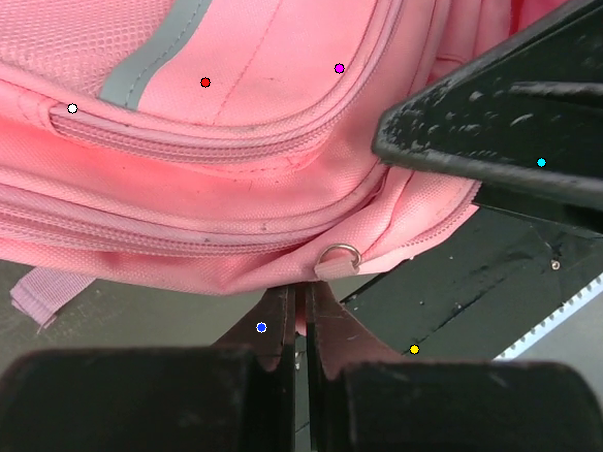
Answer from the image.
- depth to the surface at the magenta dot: 12 centimetres.
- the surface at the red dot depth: 10 centimetres.
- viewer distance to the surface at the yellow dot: 31 centimetres.
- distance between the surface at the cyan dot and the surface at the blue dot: 8 centimetres.
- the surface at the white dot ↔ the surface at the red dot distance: 3 centimetres.
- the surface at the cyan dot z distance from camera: 9 centimetres.
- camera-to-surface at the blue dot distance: 9 centimetres.
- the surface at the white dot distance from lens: 10 centimetres.
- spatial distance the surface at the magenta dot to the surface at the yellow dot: 25 centimetres.
